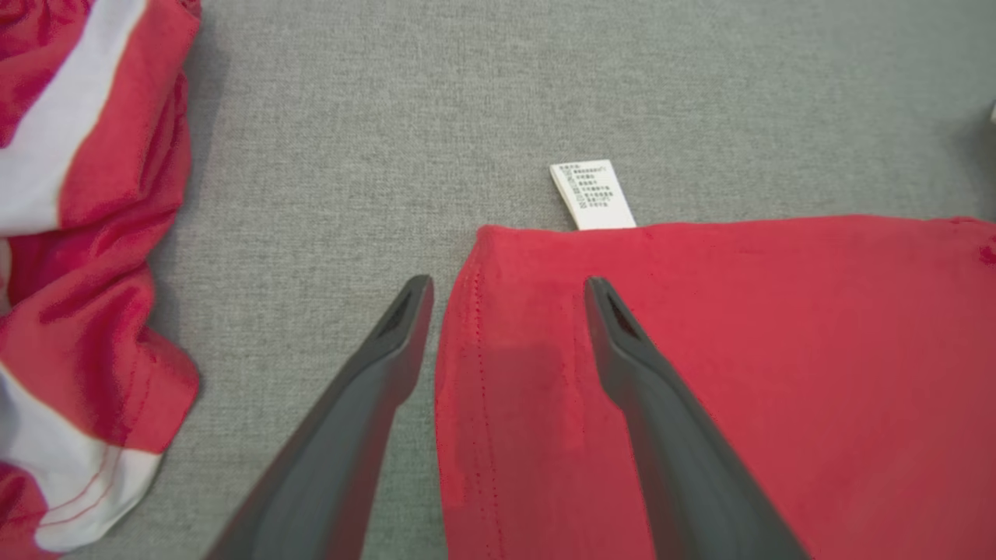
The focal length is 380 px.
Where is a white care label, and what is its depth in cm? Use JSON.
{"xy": [593, 194], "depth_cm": 14.3}
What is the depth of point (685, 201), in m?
0.149
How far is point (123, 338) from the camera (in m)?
0.107
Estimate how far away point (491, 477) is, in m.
0.124
